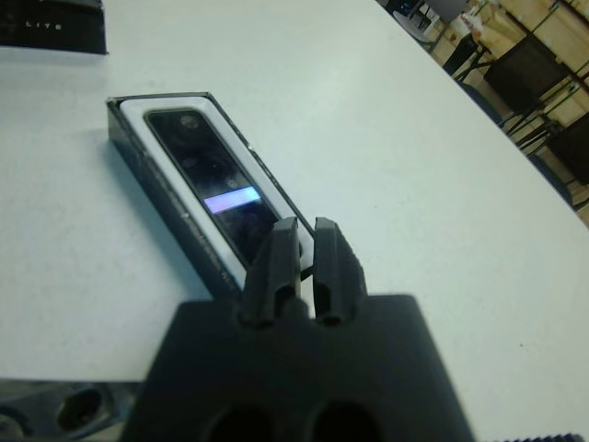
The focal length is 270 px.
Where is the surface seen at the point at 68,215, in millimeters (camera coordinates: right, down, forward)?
(-89, -8, 102)

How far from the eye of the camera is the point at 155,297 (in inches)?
4.04

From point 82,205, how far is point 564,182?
2.710 m

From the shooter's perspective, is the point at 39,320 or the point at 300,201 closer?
the point at 39,320

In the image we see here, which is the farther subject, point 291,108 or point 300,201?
point 291,108

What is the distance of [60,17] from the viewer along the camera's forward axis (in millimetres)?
125

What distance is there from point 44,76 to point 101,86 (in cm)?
2.4

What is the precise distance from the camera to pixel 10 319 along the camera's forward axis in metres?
0.080

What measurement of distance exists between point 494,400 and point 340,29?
42.1 centimetres

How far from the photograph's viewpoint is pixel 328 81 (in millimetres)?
262

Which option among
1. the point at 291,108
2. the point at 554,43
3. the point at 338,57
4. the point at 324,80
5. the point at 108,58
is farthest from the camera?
the point at 554,43

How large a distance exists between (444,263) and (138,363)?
193 mm

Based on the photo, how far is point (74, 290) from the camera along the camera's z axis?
0.302ft

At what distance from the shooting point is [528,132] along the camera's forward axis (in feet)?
6.492

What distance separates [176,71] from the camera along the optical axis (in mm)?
171

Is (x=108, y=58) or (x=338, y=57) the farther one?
(x=338, y=57)

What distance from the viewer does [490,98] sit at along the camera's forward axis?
2078 millimetres

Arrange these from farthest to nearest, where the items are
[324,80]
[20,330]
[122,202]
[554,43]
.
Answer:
1. [554,43]
2. [324,80]
3. [122,202]
4. [20,330]

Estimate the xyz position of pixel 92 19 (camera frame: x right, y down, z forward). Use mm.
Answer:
(-107, -110, 133)

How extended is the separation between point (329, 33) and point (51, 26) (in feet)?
0.958

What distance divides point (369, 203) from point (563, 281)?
257 mm

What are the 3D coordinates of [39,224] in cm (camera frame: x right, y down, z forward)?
(-9.5, -0.4, 9.7)

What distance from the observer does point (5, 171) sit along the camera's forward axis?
9.9 centimetres
